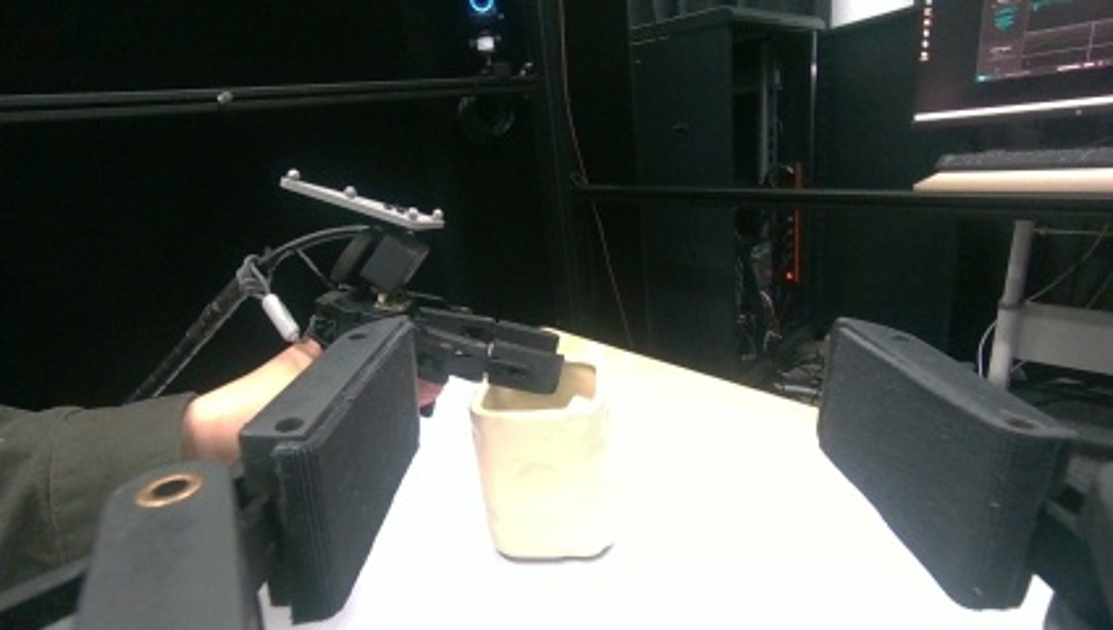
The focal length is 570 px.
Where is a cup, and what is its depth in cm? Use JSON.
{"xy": [547, 479], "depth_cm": 33.1}
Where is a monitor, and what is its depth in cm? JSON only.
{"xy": [1019, 51], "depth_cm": 124.2}
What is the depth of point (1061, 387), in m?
1.75
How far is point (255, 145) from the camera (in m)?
1.10
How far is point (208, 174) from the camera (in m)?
1.05
